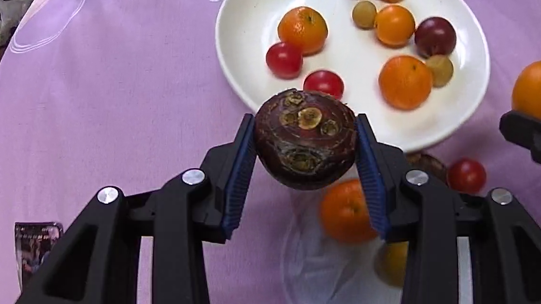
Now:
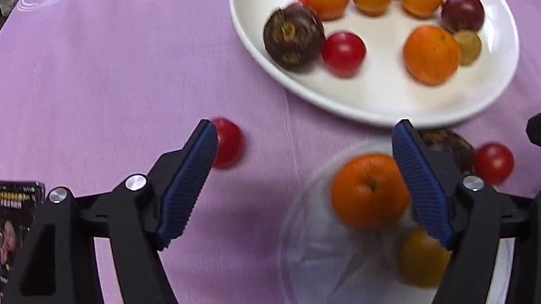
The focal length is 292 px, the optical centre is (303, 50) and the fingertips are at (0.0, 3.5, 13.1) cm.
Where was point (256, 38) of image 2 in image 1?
[243, 80]
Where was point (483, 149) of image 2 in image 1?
[456, 166]
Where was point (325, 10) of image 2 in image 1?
[304, 47]
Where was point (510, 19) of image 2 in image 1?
[482, 37]
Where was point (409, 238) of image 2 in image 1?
[391, 250]
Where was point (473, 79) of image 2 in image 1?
[447, 99]
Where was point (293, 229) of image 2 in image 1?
[292, 247]
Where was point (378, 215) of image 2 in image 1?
[360, 231]
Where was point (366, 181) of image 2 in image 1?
[350, 204]
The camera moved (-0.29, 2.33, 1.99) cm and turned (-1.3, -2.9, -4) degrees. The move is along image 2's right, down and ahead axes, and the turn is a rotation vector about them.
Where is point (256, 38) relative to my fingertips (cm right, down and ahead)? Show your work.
In image 1: (243, 80)
Lens distortion: small
Without the rotation = (243, 80) rotated by (1.3, 2.9, 4) degrees = (257, 69)
Parallax in y = 69 - 38 = 31 px
Pixels from centre = 69 - 50 = 19 px
Depth = (focal length * move down - pixels from centre * move ahead) / parallax = (292 * 2.33 - 19 * 1.99) / 31 = (680.36 - 37.81) / 31 = 642.55 / 31 = 20.7 cm
Right of the camera = (x - centre x) * depth / focal length = (256 - 303) * 20.7 / 292 = -3.3 cm
Down from the camera = (y - centre y) * depth / focal length = (38 - 50) * 20.7 / 292 = -0.9 cm
Offset = (right, down, depth) - fingertips = (-3.3, -0.9, 20.7) - (0.0, 3.5, 13.1) = (-3.3, -4.4, 7.6) cm
Is that point where the fingertips would close? no
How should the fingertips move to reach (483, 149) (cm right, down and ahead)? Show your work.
In image 1: (456, 166)
Lens distortion: too large to triangulate
Depth by eye: about 15.6 cm
Right of the camera: about 11.7 cm
Down from the camera: about 6.4 cm
Offset = (right, down, depth) - fingertips = (11.7, 6.4, 15.6) - (0.0, 3.5, 13.1) = (11.7, 2.9, 2.5) cm
Is that point where the fingertips would close? no
